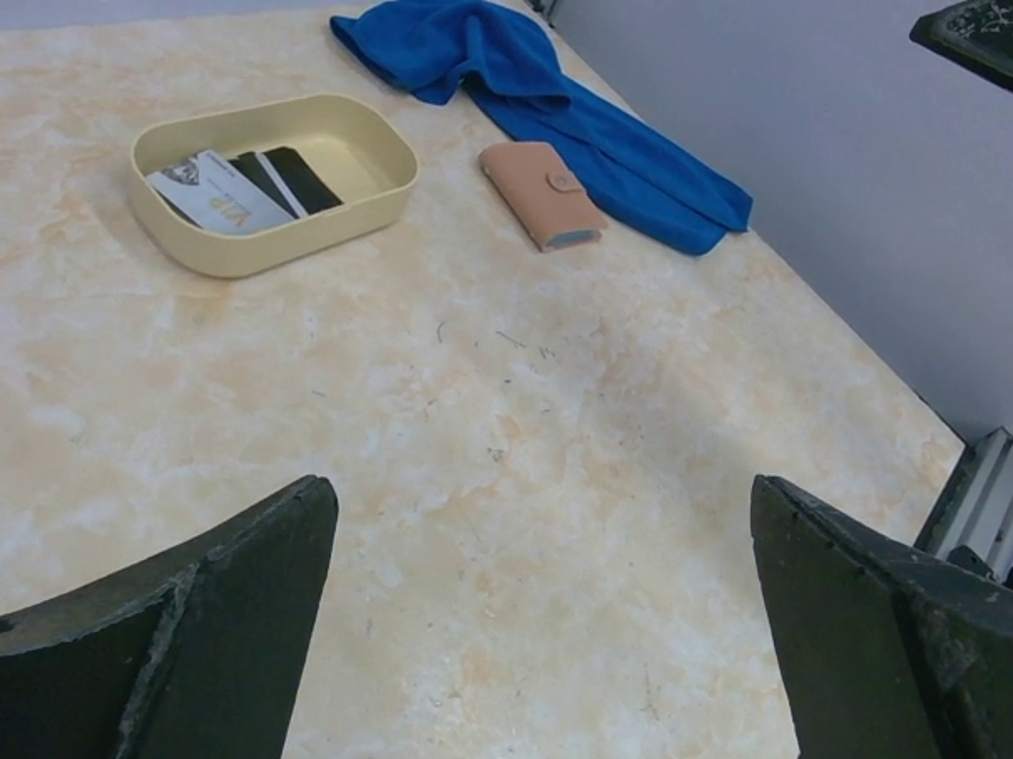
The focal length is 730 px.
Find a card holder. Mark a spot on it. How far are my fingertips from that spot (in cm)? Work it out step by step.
Where the fingertips would meet: pixel (539, 495), depth ~ 14.9 cm
Card holder: pixel (555, 209), depth ~ 60.6 cm
Forward = object depth - fingertip depth = 60.6 - 14.9 = 45.7 cm
Right of the fingertips ~ 1.3 cm
Down from the fingertips ~ -18.0 cm
Straight-line distance = sqrt(forward**2 + right**2 + down**2) = sqrt(45.7**2 + 1.3**2 + (-18.0)**2) = 49.1 cm
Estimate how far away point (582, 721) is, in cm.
40.0
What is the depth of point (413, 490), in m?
0.432
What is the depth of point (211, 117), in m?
0.468
